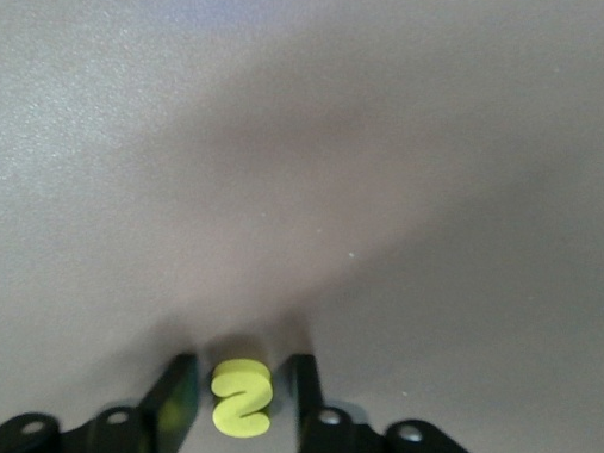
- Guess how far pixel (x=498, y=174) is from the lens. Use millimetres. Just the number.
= 148
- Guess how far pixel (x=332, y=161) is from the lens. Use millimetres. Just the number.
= 142
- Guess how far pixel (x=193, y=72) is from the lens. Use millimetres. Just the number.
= 133
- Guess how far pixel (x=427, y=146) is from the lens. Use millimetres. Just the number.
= 144
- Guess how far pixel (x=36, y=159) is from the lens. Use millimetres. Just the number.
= 135
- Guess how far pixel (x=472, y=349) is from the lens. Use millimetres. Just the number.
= 163
